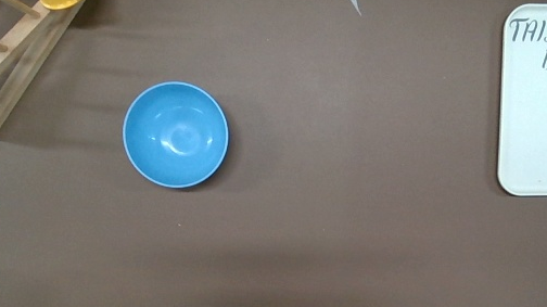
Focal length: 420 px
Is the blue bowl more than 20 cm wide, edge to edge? nope
